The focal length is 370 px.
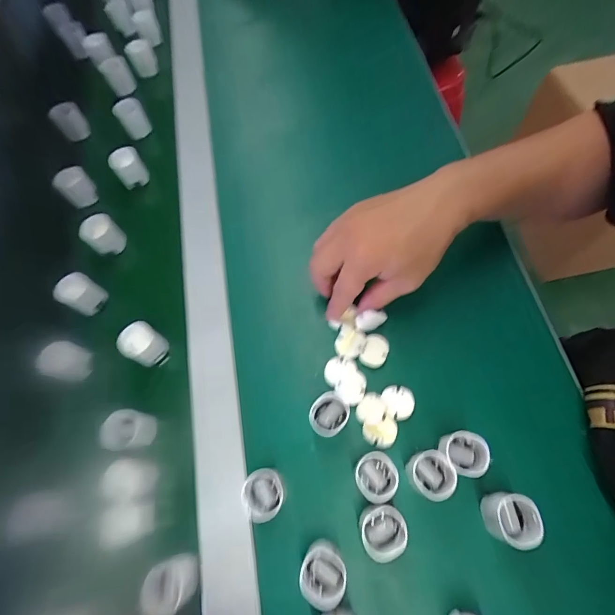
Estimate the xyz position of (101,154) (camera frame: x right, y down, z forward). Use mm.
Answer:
(-252, -187, 449)

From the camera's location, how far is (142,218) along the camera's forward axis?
45.3 cm

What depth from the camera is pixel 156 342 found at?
1.147ft

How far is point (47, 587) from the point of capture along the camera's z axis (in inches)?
23.55

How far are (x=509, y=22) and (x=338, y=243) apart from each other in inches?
36.80

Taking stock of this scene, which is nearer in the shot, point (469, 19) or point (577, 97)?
point (469, 19)

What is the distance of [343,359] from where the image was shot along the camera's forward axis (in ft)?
1.094

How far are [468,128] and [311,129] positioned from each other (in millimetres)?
510

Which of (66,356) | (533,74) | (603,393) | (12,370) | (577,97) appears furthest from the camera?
(577,97)

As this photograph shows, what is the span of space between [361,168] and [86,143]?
648 millimetres

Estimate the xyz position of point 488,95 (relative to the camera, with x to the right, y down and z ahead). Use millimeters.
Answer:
(474, -555, 960)

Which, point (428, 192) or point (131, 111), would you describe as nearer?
point (428, 192)

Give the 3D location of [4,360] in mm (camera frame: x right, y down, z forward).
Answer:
(-431, 75, 522)

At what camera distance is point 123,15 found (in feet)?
1.777

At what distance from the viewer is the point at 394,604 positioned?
27.5 centimetres

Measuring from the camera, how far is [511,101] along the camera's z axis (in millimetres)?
1010

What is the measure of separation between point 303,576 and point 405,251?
24.6 cm

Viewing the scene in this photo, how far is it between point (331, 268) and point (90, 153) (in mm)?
357

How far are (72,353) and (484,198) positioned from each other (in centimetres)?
39.5

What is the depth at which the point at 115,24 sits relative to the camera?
562 mm

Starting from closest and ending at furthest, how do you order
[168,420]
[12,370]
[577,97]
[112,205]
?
[112,205]
[12,370]
[168,420]
[577,97]

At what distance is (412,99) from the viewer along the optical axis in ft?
2.858
